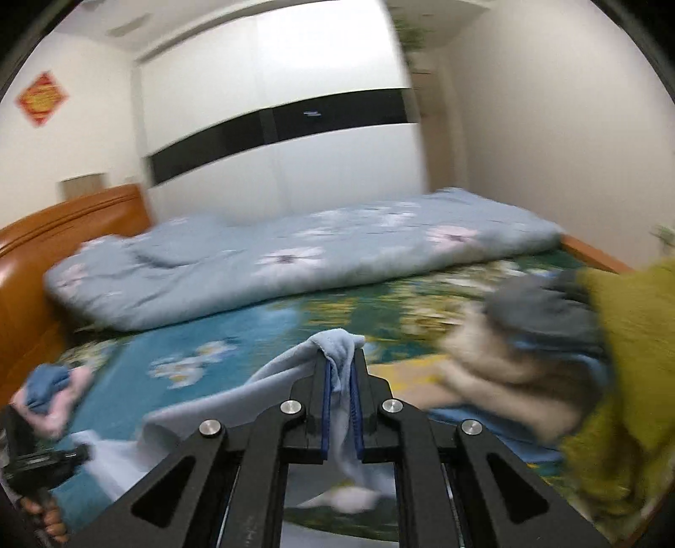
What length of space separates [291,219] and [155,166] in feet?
4.322

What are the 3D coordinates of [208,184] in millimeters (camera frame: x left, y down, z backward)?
(941, -773, -1625)

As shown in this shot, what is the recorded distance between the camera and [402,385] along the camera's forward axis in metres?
0.324

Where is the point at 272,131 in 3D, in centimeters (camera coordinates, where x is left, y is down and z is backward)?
(44.1, -109.2, -150.7)

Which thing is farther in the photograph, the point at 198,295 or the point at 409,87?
the point at 409,87

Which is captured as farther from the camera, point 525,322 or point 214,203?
point 214,203

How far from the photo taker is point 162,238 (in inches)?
41.02

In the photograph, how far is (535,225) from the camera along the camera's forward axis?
1.901 ft

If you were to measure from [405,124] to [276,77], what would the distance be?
0.977m

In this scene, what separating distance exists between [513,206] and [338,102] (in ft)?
4.492

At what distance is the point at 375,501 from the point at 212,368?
15.40 inches

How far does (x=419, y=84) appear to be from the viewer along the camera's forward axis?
8.031ft

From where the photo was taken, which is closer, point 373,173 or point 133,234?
point 133,234

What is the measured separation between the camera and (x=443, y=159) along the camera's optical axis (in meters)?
2.964

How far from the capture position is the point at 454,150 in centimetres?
281.1

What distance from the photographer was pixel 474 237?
23.38 inches

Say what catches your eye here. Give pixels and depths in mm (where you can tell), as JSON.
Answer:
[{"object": "garment", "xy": [236, 392]}, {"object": "orange headboard", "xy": [25, 261]}, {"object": "grey-blue floral quilt", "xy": [295, 261], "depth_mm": 662}, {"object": "white wardrobe", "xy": [274, 168], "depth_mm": 1628}]

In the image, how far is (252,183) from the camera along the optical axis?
165.8 centimetres
